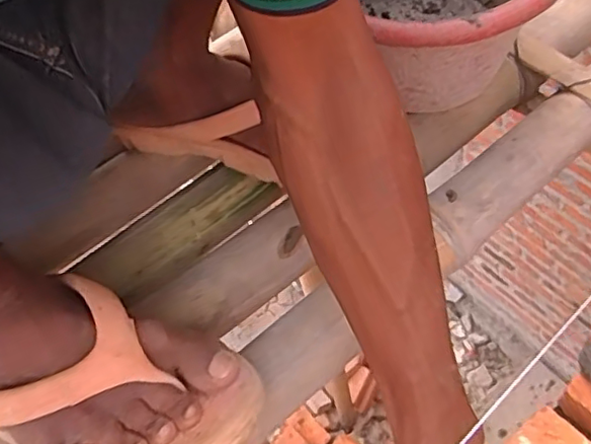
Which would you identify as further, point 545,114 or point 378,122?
point 545,114

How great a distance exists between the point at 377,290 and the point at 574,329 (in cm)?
211.7

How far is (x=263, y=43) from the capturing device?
0.981 feet

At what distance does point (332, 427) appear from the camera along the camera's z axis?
7.691ft

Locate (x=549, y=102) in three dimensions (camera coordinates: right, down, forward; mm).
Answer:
(243, -114, 534)

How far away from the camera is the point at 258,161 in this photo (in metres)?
0.511

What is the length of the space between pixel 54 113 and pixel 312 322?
0.226 meters

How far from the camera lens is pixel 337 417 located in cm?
236.1

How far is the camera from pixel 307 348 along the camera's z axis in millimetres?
443

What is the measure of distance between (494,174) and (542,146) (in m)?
0.055

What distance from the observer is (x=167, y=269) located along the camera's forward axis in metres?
0.513

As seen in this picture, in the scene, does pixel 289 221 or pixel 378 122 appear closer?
pixel 378 122

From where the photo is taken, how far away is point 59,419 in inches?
15.47

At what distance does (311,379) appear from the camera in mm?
434

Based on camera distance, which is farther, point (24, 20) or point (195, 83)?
point (195, 83)

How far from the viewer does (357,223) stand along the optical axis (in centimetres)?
32.1

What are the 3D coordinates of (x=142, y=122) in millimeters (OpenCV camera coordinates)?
(-131, -89, 527)

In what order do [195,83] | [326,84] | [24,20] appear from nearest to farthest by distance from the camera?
[326,84] → [24,20] → [195,83]

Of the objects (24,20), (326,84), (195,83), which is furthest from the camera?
(195,83)

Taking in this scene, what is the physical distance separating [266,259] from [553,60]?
1.114ft

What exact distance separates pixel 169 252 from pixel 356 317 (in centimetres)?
21.8

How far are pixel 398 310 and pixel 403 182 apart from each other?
0.230 feet

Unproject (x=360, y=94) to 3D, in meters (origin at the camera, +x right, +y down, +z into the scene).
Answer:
(0.035, -0.068, 0.307)
